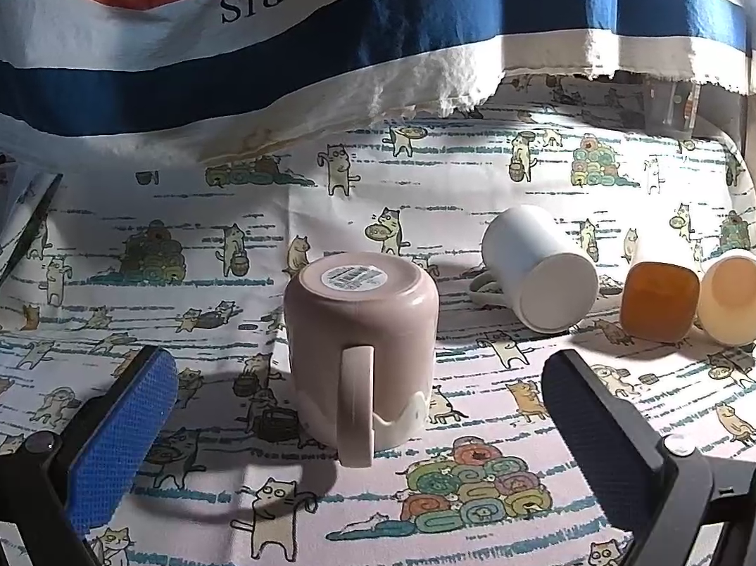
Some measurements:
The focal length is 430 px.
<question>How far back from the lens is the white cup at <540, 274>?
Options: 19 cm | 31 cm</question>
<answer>31 cm</answer>
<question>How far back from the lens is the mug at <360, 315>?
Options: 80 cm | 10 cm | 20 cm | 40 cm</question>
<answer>20 cm</answer>
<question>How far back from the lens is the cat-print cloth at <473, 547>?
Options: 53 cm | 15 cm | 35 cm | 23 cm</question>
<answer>15 cm</answer>
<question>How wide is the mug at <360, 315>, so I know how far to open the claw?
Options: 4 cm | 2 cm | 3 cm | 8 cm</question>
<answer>8 cm</answer>
